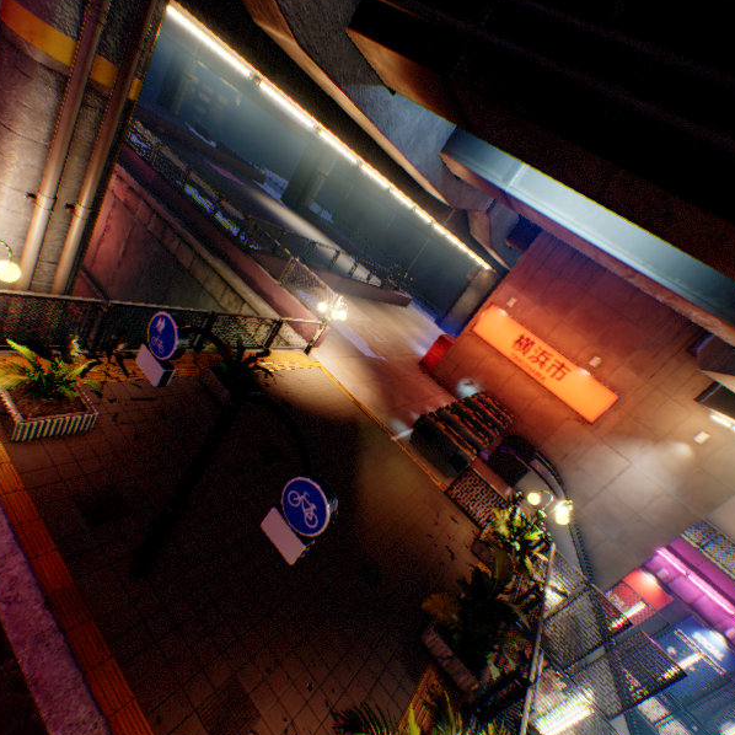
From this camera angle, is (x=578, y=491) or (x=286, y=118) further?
(x=286, y=118)

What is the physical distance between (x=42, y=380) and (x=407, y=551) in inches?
294

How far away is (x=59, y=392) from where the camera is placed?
5792 millimetres

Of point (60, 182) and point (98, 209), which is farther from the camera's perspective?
point (98, 209)

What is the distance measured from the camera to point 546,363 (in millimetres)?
17946

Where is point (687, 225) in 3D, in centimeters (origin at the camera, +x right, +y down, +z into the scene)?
(467, -207, 591)

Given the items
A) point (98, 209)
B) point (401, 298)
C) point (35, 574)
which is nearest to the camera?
point (35, 574)

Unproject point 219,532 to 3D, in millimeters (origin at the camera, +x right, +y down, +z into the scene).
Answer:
(-2413, 2695, 6285)

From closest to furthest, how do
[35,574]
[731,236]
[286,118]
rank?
1. [35,574]
2. [731,236]
3. [286,118]

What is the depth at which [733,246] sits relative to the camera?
5593mm

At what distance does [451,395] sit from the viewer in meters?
20.1

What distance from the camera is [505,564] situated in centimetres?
681

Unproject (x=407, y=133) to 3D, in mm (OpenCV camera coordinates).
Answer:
(1056, -6233, 10665)

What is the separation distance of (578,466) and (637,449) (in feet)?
7.76

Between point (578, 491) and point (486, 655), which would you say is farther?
point (578, 491)

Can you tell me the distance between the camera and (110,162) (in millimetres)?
6745

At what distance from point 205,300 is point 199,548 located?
13.2 m

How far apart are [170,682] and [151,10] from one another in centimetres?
874

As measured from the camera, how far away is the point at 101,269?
20.7 metres

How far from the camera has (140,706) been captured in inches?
160

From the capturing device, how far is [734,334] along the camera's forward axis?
31.7 ft

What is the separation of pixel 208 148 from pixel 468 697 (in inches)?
1726

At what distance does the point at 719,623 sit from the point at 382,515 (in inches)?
827
